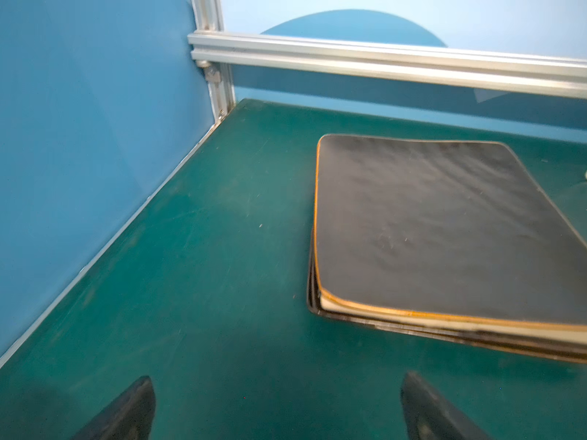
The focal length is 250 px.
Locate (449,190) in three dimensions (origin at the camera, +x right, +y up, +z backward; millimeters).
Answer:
(140, 23, -237)

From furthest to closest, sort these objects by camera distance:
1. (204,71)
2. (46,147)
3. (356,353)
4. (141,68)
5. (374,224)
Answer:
(204,71), (141,68), (46,147), (374,224), (356,353)

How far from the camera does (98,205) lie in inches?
10.98

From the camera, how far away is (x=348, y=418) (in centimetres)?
15.0

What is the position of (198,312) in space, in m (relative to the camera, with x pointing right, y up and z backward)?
(-0.078, -0.071, -0.188)

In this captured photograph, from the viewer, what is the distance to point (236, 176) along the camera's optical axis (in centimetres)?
30.4

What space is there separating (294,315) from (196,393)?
0.279ft

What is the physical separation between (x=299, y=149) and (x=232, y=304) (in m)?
0.221

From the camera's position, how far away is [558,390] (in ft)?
0.546

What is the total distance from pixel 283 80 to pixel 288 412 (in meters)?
0.426

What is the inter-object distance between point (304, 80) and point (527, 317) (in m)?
0.386

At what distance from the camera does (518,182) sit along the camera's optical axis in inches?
9.59

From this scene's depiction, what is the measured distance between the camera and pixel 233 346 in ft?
0.567

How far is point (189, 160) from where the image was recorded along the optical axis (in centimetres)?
32.9

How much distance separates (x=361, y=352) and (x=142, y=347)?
163 millimetres

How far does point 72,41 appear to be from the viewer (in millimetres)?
243

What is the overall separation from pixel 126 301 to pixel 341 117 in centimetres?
37.1

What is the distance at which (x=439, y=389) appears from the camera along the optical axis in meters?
0.163

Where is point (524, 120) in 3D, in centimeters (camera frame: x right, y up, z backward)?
(30.9, 12.3, -37.3)

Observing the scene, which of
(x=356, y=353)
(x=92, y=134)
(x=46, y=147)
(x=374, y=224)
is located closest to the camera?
(x=356, y=353)

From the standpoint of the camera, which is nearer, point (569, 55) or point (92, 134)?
point (92, 134)

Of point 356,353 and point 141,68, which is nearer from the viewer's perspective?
point 356,353

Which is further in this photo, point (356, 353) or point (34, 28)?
point (34, 28)
